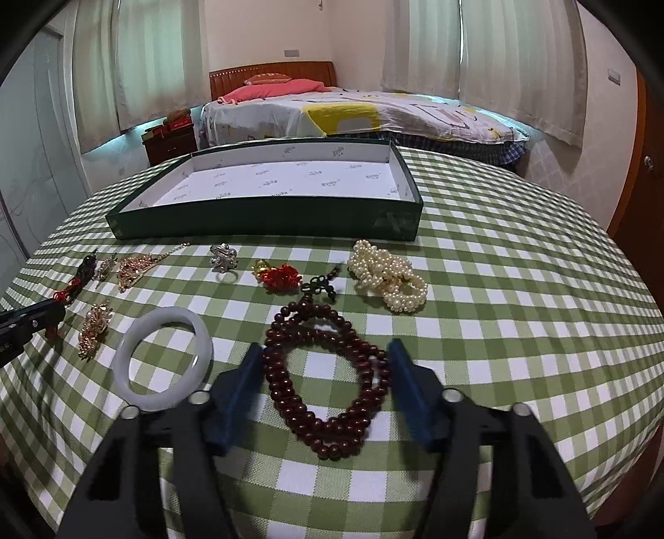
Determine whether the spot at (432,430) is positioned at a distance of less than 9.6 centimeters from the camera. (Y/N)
Y.
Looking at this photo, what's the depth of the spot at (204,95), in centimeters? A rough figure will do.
That's 165 centimeters.
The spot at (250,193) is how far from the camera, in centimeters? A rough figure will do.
Roughly 27 centimeters from the viewpoint.
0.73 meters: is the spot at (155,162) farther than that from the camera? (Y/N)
Y.
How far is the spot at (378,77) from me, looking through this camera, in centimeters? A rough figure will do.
172 centimeters, roughly.
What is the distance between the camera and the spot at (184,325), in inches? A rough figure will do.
The depth is 6 inches.
